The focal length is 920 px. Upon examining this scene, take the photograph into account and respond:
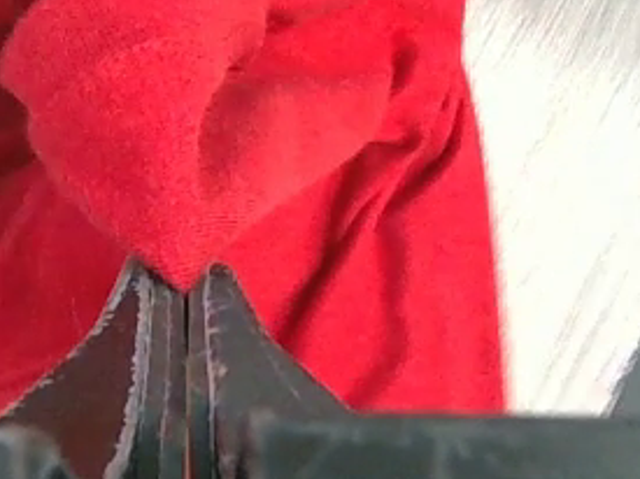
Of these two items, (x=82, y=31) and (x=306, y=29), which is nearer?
(x=82, y=31)

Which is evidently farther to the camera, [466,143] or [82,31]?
[466,143]

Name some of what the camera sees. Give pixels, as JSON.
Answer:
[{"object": "dark red T-shirt", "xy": [259, 66]}]

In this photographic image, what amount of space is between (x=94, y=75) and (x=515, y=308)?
1.013 ft

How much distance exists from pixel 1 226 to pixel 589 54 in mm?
275

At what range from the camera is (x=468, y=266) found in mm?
405

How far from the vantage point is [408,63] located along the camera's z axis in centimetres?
36.8

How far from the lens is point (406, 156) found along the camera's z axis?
1.237ft

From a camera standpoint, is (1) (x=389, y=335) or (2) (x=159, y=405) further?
(1) (x=389, y=335)

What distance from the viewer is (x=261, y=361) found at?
3.89 inches

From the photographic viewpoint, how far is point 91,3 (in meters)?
0.145

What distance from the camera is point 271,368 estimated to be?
97 millimetres

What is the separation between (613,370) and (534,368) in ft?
0.136

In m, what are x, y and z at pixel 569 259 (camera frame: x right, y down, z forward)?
(0.111, 0.008, 0.431)

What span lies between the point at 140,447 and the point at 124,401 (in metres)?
0.011

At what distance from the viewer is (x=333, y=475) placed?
35mm

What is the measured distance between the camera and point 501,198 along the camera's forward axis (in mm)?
417

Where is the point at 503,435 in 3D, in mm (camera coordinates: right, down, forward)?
(7, 7, 36)
